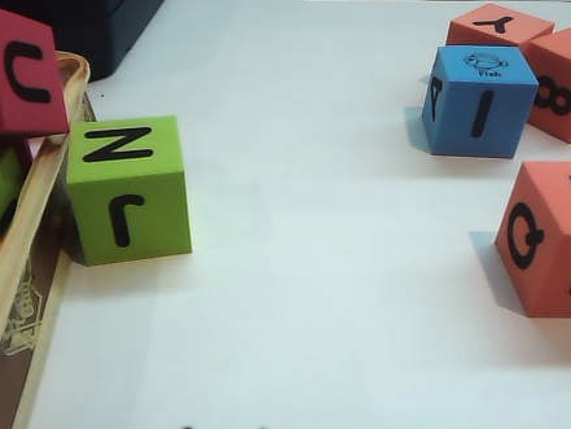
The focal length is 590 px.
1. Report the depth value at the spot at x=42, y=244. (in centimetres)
Maybe 25.5 centimetres.
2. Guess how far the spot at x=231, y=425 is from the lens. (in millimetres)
About 220 millimetres from the camera.
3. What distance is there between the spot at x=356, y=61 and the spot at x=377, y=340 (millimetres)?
Just about 276 millimetres.
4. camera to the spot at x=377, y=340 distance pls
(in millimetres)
253 millimetres or so.
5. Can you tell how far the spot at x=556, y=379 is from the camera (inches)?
It's about 9.4 inches away.
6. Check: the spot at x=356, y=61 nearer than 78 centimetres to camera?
Yes
